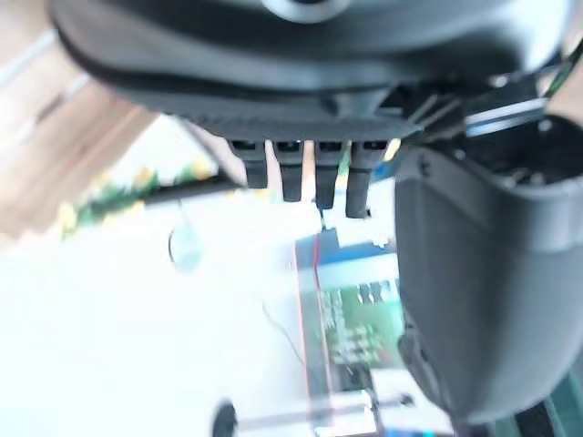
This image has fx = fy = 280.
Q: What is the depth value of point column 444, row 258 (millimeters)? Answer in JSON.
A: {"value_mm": 75}
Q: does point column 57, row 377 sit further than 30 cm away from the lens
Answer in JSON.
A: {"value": true}
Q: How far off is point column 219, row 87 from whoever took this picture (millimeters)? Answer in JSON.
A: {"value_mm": 53}
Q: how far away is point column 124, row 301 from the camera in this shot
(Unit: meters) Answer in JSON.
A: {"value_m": 1.019}
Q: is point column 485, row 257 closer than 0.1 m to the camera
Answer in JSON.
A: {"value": true}
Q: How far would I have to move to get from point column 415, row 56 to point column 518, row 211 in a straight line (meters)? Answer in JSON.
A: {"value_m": 0.034}
